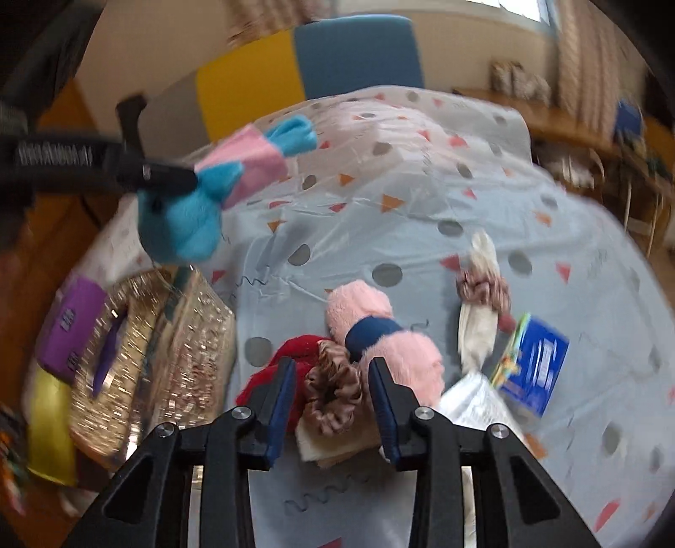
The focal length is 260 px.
Relative to the camera, is the mauve scrunchie located at [481, 291] farther off than the paper packet located at [473, 401]? Write 1 for yes and 0 for no.
=> 1
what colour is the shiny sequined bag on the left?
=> gold
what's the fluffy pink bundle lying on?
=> It's on the patterned tablecloth.
From where this photo was taken, how far away is the brown satin scrunchie located at [333, 392], in cm?
=> 15.9
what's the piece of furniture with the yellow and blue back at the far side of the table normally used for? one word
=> sitting
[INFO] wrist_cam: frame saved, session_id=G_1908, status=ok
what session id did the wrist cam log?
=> G_1908
the depth at the blue tissue pack located at [532, 363], in cm?
=> 14.6
So how far away from us is the gold ornate box located at [139, 350] in this picture, in cm?
=> 13.4
